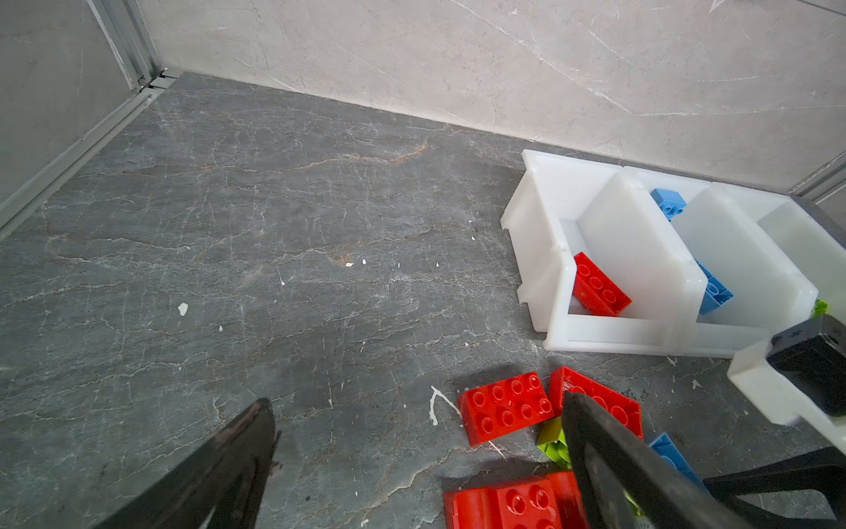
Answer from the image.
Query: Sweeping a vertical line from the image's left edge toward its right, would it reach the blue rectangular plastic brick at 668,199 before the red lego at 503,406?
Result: no
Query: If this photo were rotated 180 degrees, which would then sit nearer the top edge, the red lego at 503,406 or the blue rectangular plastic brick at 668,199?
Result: the red lego
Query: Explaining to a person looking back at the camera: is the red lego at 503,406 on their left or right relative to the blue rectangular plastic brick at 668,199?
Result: right
